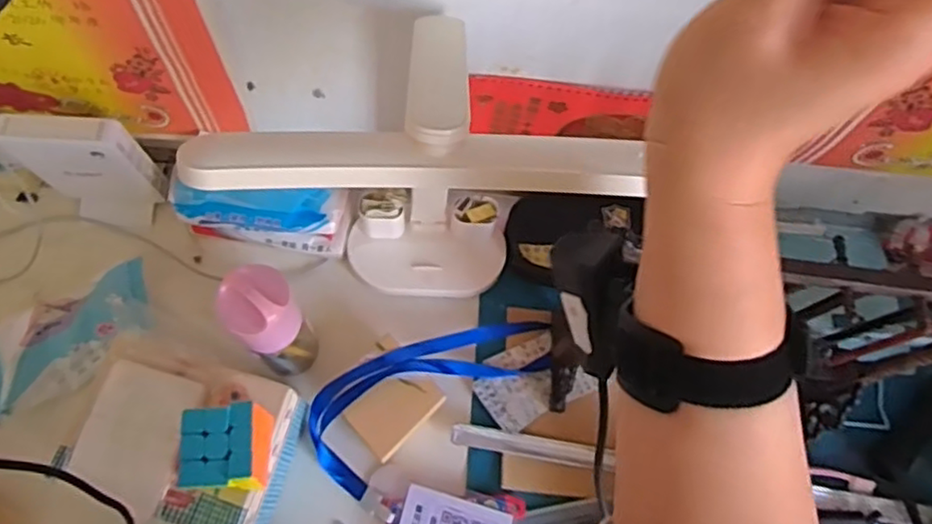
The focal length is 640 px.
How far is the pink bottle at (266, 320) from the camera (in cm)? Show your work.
Edges: (238, 267), (292, 375)
Physical size ≈ 10.9 cm
Size in the image = √((292 - 238)² + (375 - 267)²) = 121 px
Depth = focal length · physical size / size in the image = 640 · 10.9 / 121 = 57.7 cm
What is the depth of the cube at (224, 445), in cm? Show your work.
Edges: (178, 445), (272, 445)
Physical size ≈ 7.2 cm
Size in the image = 272 - 178 = 94 px
Depth = focal length · physical size / size in the image = 640 · 7.2 / 94 = 49.0 cm
